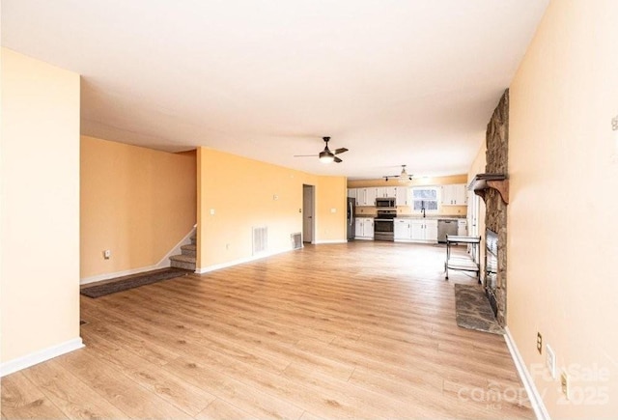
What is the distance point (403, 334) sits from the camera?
2.67 m

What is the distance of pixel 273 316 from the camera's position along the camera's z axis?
315 centimetres

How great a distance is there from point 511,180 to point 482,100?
1.07m

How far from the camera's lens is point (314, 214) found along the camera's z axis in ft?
31.6

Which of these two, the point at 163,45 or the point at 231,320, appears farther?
the point at 231,320

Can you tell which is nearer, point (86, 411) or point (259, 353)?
point (86, 411)

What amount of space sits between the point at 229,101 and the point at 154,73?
0.79 m

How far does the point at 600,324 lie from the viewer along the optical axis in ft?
3.51

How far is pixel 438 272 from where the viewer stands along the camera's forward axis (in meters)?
5.20

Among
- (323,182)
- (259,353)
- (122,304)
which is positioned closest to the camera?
(259,353)

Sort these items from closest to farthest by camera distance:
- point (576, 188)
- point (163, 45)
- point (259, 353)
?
point (576, 188) → point (163, 45) → point (259, 353)

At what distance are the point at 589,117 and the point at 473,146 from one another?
4570 mm

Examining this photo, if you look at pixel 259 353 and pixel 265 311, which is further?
pixel 265 311

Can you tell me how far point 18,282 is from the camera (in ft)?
6.84

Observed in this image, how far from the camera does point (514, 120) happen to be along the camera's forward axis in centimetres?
245

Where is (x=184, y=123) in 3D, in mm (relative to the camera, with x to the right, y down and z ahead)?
(-1778, -1245, 3746)

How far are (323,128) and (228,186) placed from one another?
283cm

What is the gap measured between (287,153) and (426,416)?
503 cm

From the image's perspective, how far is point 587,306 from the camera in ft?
3.81

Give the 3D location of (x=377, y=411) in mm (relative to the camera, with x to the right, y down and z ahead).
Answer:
(430, 1276, 1653)

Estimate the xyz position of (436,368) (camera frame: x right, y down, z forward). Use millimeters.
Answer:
(1026, 1269, 2096)

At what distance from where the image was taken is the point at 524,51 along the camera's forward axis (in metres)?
2.04

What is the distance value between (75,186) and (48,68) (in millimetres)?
1027
